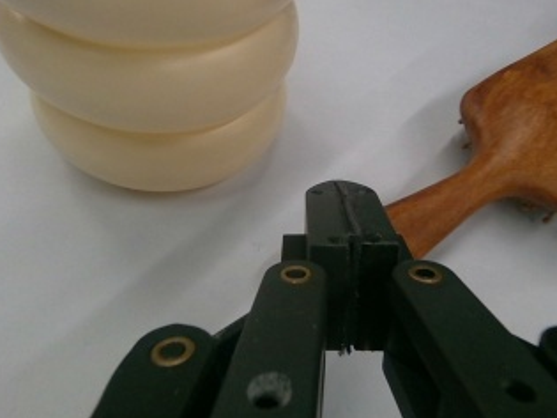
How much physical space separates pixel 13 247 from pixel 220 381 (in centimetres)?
12.0

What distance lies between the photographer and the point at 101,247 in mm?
147

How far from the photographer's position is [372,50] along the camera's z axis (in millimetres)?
240

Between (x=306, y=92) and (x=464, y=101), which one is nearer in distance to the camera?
(x=464, y=101)

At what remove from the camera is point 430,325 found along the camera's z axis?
0.201 ft

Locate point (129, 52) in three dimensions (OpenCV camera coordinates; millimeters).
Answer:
(-42, -44, 110)

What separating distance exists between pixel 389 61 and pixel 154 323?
200 millimetres

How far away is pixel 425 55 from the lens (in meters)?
0.24

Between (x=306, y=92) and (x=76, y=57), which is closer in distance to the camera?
(x=76, y=57)

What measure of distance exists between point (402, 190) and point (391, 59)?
0.10m

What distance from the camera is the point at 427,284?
72mm

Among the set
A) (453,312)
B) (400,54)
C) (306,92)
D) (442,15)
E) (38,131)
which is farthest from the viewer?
(442,15)

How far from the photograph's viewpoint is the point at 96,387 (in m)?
0.12

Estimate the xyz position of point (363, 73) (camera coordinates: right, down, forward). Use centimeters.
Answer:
(5.1, -8.0, 22.6)

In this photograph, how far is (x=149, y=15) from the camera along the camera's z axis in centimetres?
9.8

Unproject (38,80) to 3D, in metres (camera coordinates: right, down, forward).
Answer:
(-0.074, -0.040, 0.122)

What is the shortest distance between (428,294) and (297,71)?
0.585 feet

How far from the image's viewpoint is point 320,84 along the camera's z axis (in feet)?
0.71

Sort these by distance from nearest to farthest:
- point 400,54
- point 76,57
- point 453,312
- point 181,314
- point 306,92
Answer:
point 453,312, point 76,57, point 181,314, point 306,92, point 400,54

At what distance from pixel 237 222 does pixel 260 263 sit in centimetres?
2.1

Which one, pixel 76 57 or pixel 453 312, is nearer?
pixel 453 312

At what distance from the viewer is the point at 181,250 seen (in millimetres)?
150
